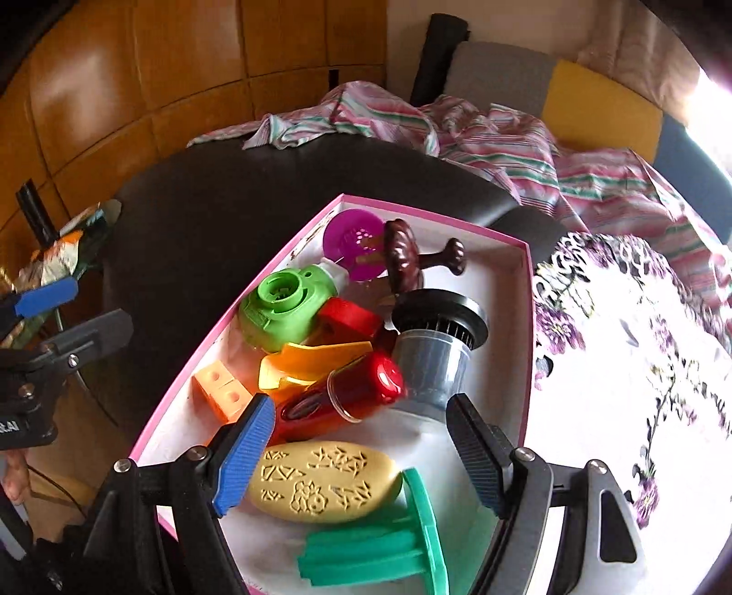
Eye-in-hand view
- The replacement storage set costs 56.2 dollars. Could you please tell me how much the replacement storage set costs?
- The replacement storage set costs 56.2 dollars.
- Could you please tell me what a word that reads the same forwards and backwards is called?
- A word that reads the same forwards and backwards is called a palindrome.
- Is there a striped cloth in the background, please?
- Yes, there is.
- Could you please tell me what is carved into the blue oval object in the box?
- The oval object is actually tan rather than blue, and it has leaf-like and floral designs carved into it.
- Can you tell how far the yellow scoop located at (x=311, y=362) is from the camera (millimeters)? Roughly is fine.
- 152 mm.
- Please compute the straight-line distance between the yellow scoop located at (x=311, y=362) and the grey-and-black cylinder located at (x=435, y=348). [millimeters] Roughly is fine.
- 67 mm.
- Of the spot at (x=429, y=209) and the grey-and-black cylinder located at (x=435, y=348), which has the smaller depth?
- The grey-and-black cylinder located at (x=435, y=348).
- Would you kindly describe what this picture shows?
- A gripper reaches over an open box of colourful plastic and household items on a dark seat, with patterned fabrics and cushions nearby.
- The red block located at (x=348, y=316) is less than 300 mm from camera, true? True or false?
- True.
